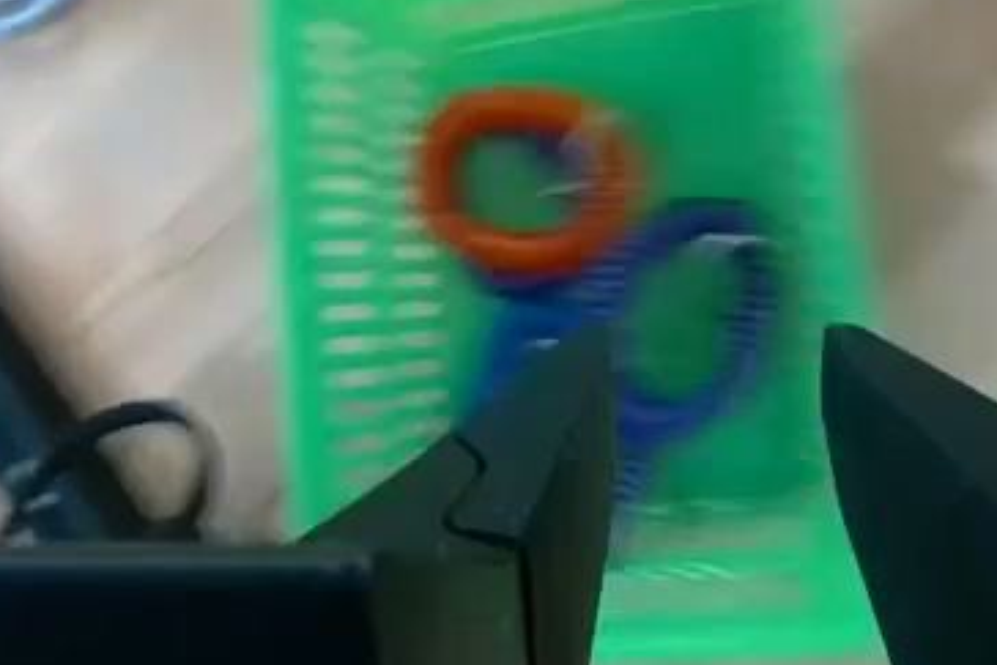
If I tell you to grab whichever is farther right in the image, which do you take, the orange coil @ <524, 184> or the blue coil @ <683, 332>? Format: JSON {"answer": "the blue coil"}
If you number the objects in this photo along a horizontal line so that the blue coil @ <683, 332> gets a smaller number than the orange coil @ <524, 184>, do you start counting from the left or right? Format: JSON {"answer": "right"}
